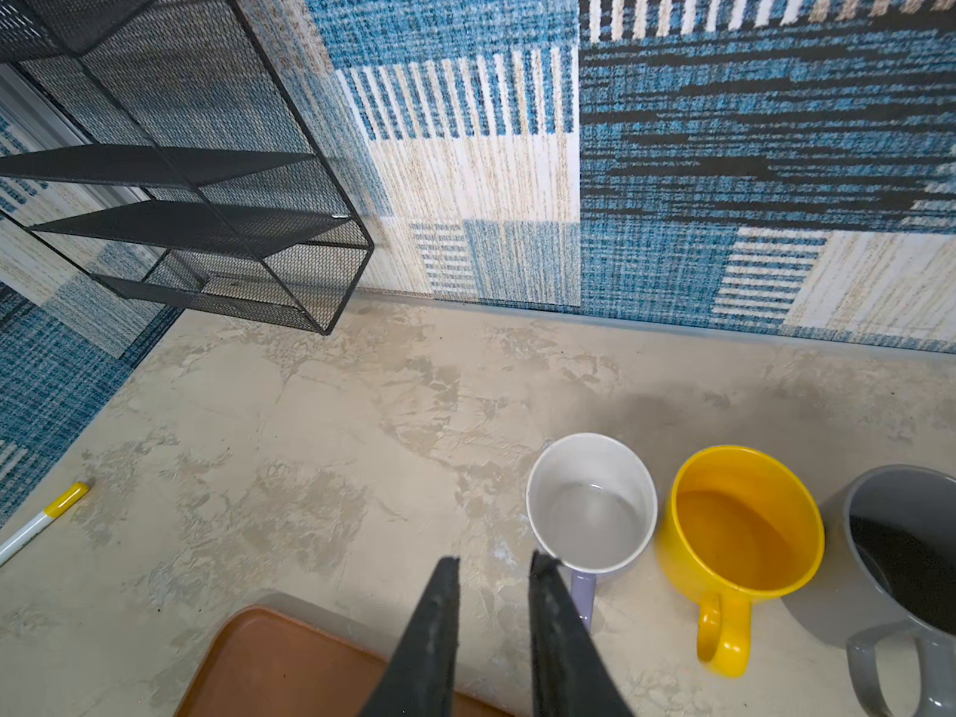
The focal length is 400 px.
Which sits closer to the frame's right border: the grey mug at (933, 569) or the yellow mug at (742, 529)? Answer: the grey mug
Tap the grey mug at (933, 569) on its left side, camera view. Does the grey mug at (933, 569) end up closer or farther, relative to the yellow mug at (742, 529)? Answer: farther
